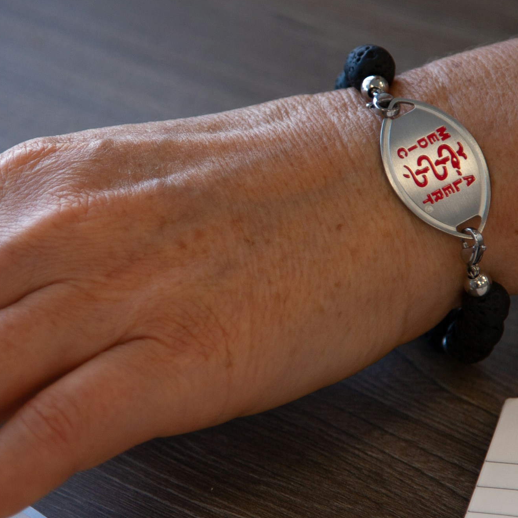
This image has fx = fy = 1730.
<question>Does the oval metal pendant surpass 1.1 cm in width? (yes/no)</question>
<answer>Yes</answer>
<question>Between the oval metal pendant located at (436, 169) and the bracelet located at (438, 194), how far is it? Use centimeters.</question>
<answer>Roughly 0.6 cm</answer>
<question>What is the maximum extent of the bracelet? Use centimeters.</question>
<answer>Roughly 7.4 cm</answer>
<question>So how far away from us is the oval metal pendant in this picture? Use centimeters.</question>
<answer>Roughly 40.4 cm</answer>
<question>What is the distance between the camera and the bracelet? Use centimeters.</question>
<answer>Roughly 40.2 cm</answer>
